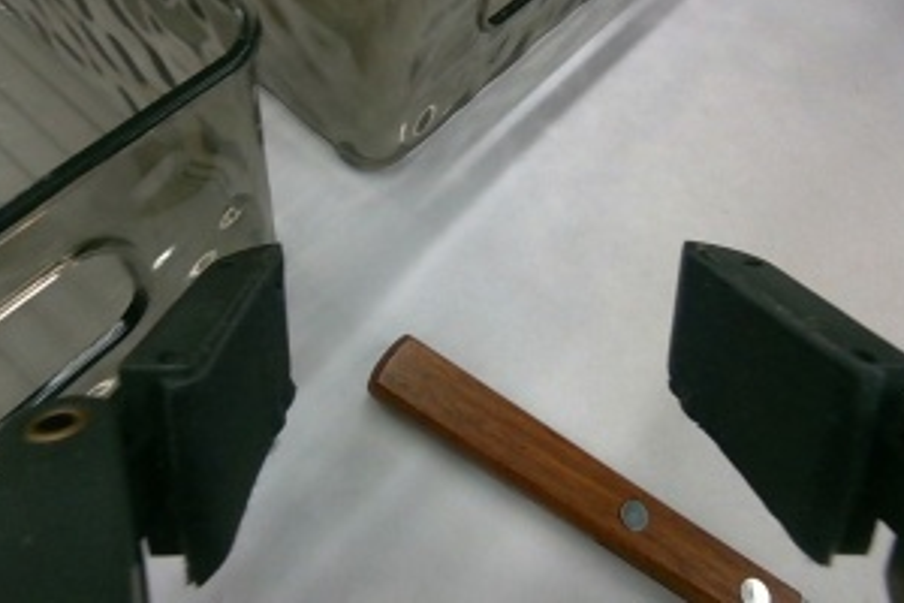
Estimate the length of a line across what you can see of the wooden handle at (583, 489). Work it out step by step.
True size ≈ 1.5 cm
Edges: (563, 520), (601, 462)
Size in the image = √((601 − 563)² + (520 − 462)²) = 69 px
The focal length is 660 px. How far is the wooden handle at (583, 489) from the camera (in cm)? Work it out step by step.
Distance = focal length × true size ÷ size in the image = 660 × 1.5 ÷ 69 = 14.3 cm
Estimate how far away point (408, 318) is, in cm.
16.0
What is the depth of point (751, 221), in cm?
18.8
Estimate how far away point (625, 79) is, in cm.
20.7
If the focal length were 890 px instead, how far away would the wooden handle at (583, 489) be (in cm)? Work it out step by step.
Distance = focal length × true size ÷ size in the image = 890 × 1.5 ÷ 69 = 19.3 cm
